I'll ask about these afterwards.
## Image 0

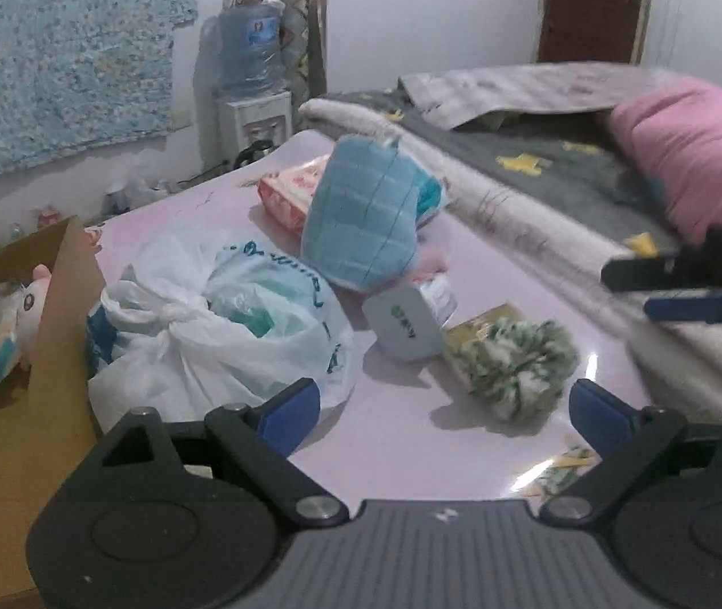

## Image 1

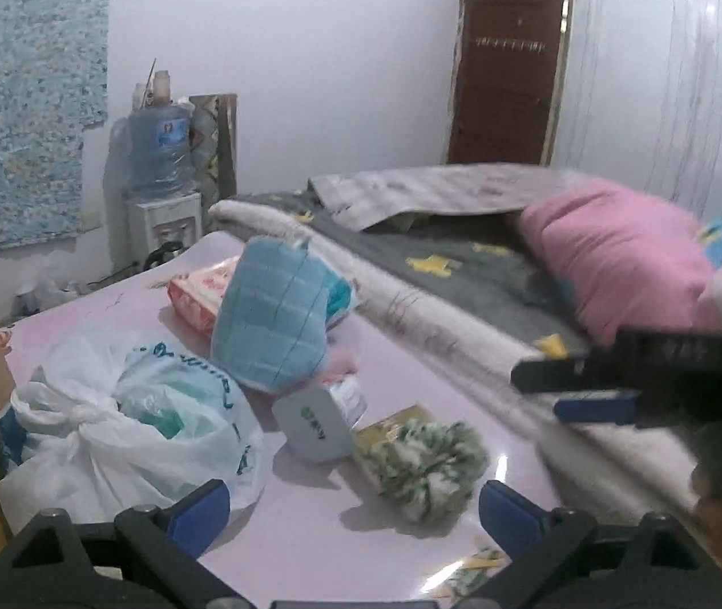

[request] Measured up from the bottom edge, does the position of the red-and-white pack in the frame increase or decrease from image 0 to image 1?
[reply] Decrease.
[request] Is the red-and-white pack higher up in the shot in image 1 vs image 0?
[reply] No.
